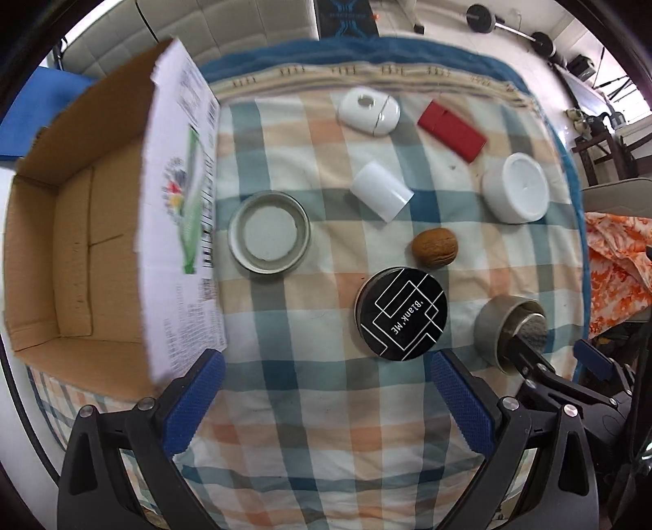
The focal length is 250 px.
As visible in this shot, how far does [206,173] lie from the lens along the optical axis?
6.29 inches

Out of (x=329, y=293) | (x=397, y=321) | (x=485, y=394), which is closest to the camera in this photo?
(x=485, y=394)

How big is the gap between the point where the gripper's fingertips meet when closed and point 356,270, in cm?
6.3

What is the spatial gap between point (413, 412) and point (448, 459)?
7.9cm

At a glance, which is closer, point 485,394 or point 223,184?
point 485,394

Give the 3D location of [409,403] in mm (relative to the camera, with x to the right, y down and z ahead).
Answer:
(66, 101, 174)

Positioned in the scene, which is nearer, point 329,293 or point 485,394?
point 485,394

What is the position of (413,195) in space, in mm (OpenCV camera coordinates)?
(65, -61, 172)

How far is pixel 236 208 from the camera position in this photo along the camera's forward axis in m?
0.177

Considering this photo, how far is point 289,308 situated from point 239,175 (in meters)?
0.109

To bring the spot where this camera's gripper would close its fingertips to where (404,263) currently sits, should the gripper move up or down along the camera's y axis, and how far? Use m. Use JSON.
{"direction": "up", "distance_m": 0.044}

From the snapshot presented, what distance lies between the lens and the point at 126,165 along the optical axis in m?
0.174

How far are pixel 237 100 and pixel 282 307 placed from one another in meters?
0.184

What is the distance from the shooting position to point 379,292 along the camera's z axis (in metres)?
0.155

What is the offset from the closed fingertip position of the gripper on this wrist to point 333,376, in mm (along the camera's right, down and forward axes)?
(5, 39, 44)

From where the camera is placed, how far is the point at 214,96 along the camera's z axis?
15.7 centimetres

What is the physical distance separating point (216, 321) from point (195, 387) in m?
0.087

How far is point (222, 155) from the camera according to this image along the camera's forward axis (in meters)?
0.176

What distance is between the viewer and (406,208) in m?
0.173

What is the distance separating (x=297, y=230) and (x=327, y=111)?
0.339 feet

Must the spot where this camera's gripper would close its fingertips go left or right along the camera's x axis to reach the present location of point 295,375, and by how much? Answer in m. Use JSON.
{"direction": "left", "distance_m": 0.024}

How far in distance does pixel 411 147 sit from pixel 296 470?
0.292m

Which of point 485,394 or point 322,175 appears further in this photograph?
point 322,175

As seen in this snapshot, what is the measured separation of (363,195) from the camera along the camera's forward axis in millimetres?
172

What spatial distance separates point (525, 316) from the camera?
136mm

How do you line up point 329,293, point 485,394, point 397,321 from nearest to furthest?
point 485,394
point 397,321
point 329,293

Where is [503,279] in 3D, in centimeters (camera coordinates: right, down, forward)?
(14.7, 0.2, 17.1)
